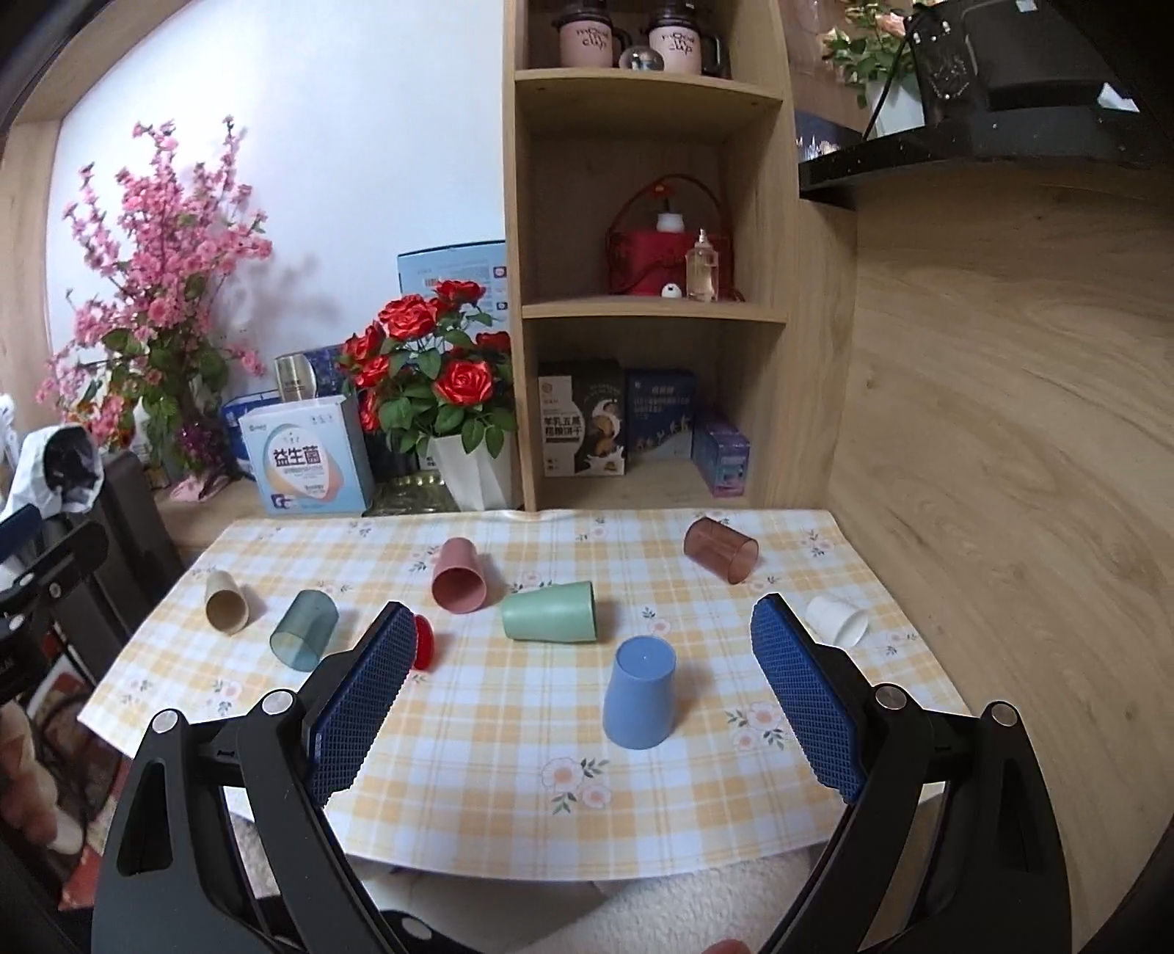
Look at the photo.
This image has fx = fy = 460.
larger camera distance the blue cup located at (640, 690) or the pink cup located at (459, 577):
The pink cup
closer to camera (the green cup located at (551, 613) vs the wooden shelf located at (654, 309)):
The green cup
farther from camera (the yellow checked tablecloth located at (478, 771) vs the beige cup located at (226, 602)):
The beige cup
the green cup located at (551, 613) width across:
65 millimetres
